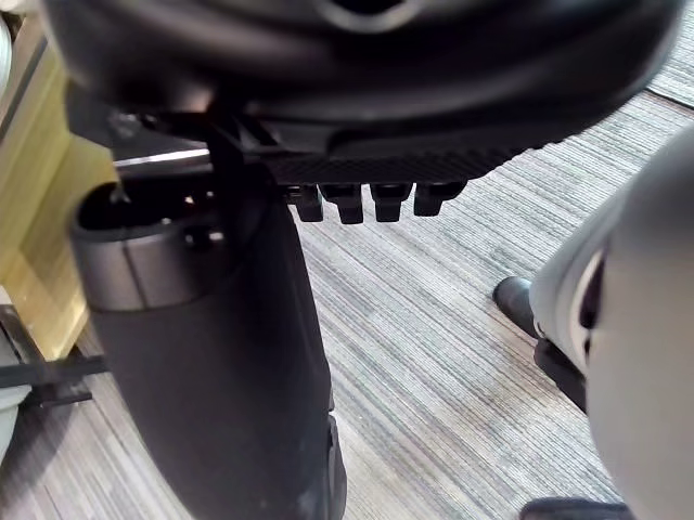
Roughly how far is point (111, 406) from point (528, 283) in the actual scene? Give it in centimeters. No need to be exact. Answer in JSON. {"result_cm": 100}
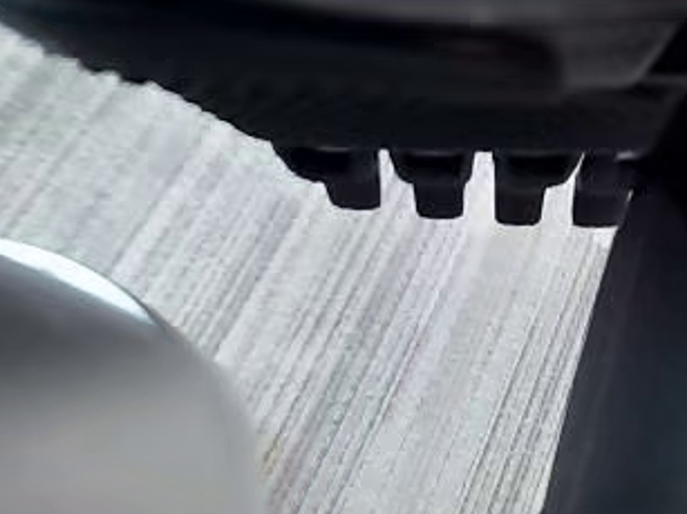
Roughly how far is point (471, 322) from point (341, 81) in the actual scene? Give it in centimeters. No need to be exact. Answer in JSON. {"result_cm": 59}
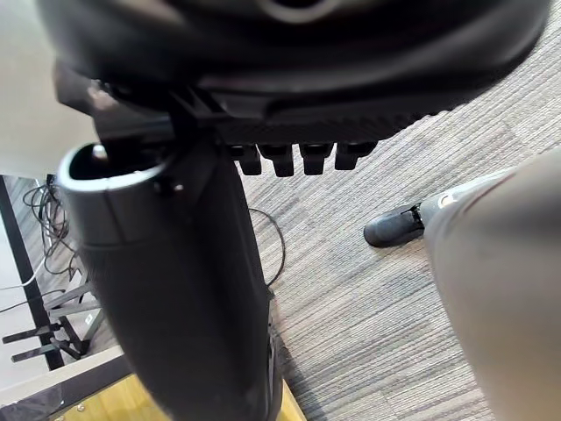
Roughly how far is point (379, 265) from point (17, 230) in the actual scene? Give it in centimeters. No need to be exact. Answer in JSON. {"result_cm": 146}
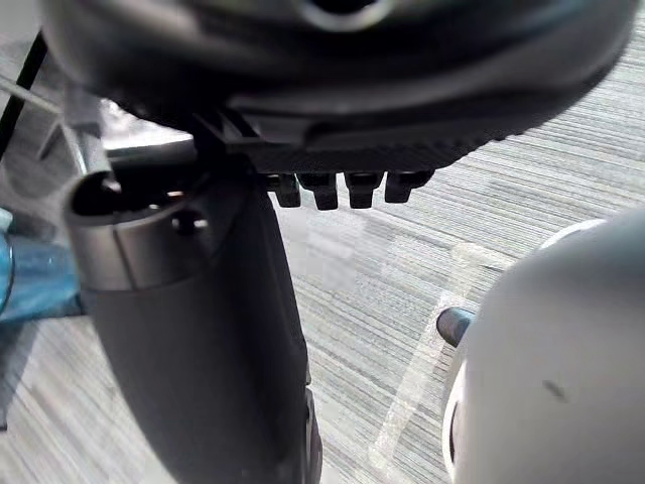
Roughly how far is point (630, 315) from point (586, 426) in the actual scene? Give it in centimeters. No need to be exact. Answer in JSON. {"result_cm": 6}
